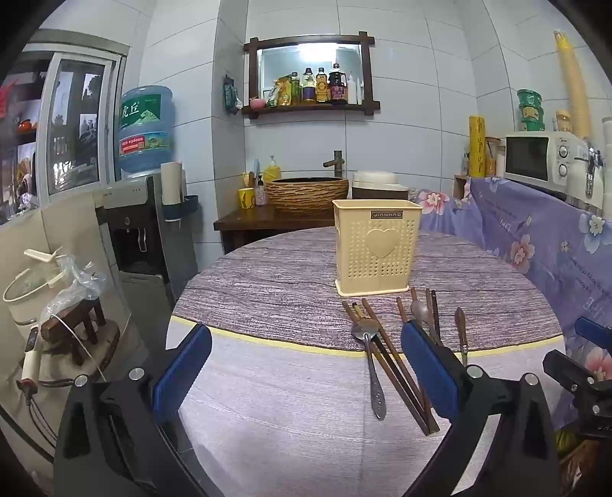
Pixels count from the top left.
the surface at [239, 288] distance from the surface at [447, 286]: 399mm.
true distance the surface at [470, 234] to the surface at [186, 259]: 1295mm.
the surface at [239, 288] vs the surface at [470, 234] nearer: The surface at [239, 288].
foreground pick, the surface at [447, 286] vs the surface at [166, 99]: The surface at [447, 286].
